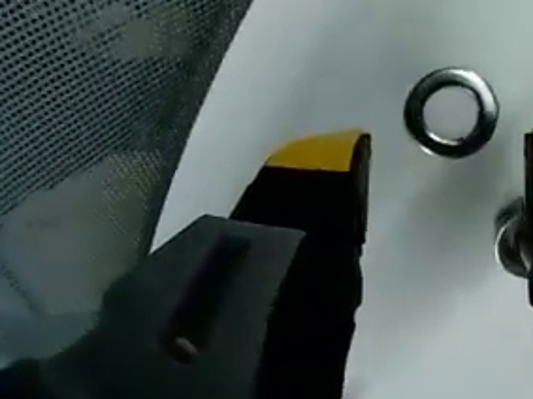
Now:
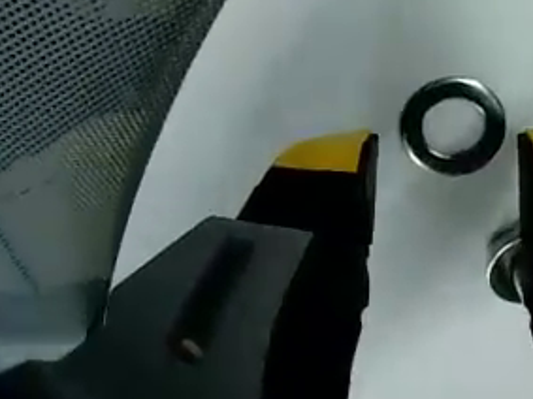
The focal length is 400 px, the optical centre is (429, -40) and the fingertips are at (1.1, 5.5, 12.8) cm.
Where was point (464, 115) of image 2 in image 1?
[460, 102]
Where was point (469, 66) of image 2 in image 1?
[463, 59]
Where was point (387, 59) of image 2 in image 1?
[390, 60]
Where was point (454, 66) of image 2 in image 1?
[449, 59]
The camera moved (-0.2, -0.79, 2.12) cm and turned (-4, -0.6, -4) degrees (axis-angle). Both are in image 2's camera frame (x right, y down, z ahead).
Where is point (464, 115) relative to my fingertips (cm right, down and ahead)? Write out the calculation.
Same point in image 1: (460, 102)
Lens distortion: small
Without the rotation = (460, 102) rotated by (4, 0.6, 4) degrees = (455, 73)
Shift in y = 73 - 115 = -42 px
Pixels from centre = 73 - (-40) = 113 px
Depth = (focal length * move down - pixels from centre * move ahead) / shift = (400 * (-0.79) - 113 * 2.12) / (-42) = (-316 - 239.56) / (-42) = -555.56 / (-42) = 13.2 cm
Right of the camera: about 1.2 cm
Down from the camera: about 5.4 cm
Offset = (right, down, depth) - fingertips = (1.2, 5.4, 13.2) - (1.1, 5.5, 12.8) = (0.1, -0.1, 0.4) cm
Would the fingertips close on that exact spot? yes
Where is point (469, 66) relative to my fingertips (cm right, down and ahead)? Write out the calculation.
Same point in image 1: (463, 59)
Lens distortion: small
Without the rotation = (463, 59) rotated by (4, 0.6, 4) degrees = (461, 32)
Shift in y = 32 - 66 = -34 px
Pixels from centre = 32 - (-40) = 72 px
Depth = (focal length * move down - pixels from centre * move ahead) / shift = (400 * (-0.79) - 72 * 2.12) / (-34) = (-316 - 152.64) / (-34) = -468.64 / (-34) = 13.8 cm
Right of the camera = (x - centre x) * depth / focal length = (469 - 429) * 13.8 / 400 = 1.4 cm
Down from the camera = (y - centre y) * depth / focal length = (66 - (-40)) * 13.8 / 400 = 3.7 cm
Offset = (right, down, depth) - fingertips = (1.4, 3.7, 13.8) - (1.1, 5.5, 12.8) = (0.3, -1.8, 1.0) cm
Would the fingertips close on that exact spot? maybe
